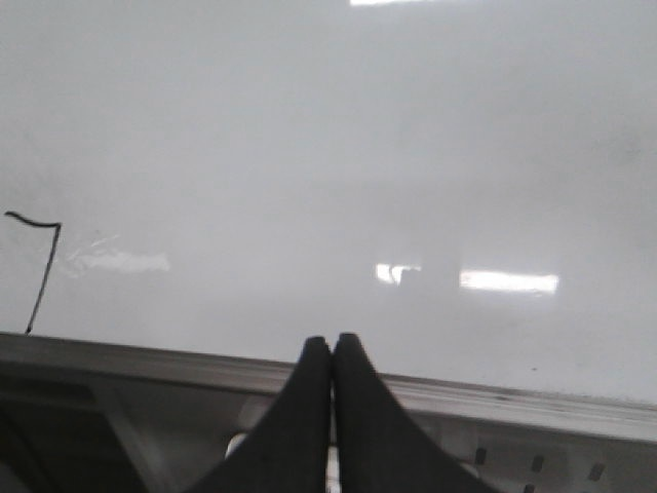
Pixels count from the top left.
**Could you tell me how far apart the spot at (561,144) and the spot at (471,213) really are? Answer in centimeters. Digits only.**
5.8

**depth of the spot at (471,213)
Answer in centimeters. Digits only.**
27.9

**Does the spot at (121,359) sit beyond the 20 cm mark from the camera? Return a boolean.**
True

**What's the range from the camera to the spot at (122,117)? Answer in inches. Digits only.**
12.7

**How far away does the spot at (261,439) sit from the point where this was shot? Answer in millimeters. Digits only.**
74

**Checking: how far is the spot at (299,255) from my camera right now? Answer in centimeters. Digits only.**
29.9

